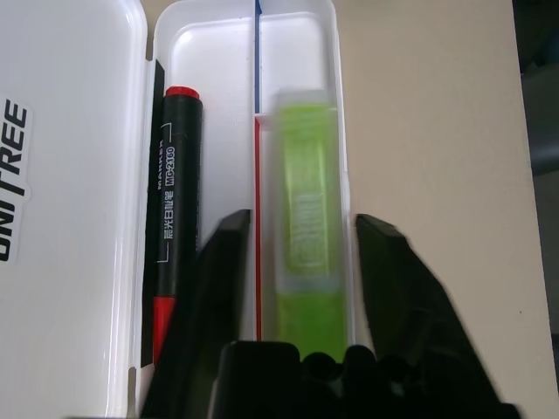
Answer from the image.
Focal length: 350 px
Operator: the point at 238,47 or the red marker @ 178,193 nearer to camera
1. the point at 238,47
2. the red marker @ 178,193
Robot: 2. the red marker @ 178,193
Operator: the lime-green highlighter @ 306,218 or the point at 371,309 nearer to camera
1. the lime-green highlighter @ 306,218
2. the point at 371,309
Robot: 2. the point at 371,309
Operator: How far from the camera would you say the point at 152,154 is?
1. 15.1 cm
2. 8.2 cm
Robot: 1. 15.1 cm
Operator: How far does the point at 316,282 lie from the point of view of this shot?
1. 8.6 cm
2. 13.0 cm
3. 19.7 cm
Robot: 2. 13.0 cm
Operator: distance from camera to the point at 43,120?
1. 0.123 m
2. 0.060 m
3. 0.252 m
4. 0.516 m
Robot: 1. 0.123 m
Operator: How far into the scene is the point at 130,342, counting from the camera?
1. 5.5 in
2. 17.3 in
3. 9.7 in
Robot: 1. 5.5 in
